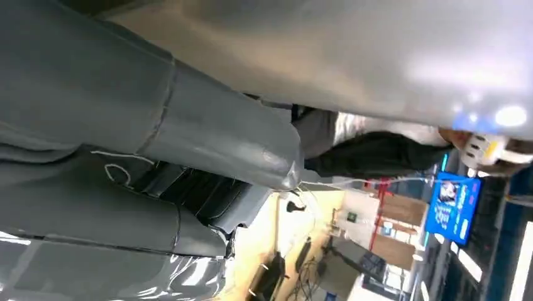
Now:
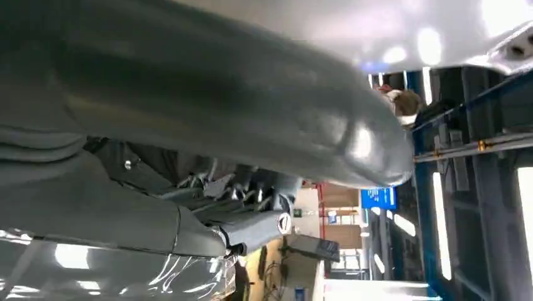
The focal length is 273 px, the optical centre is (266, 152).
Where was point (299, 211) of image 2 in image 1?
[354, 216]
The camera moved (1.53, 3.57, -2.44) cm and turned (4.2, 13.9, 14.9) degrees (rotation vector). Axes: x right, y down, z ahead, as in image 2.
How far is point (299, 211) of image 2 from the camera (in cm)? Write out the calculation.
In image 1: (354, 216)
Lens distortion: small
Corrected for the turn = (354, 216) rotated by (-4.2, -13.9, -14.9) degrees = (302, 218)
Disparity in y = 218 - 211 = 7 px, too small to triangulate
Depth ~ 169.9 cm
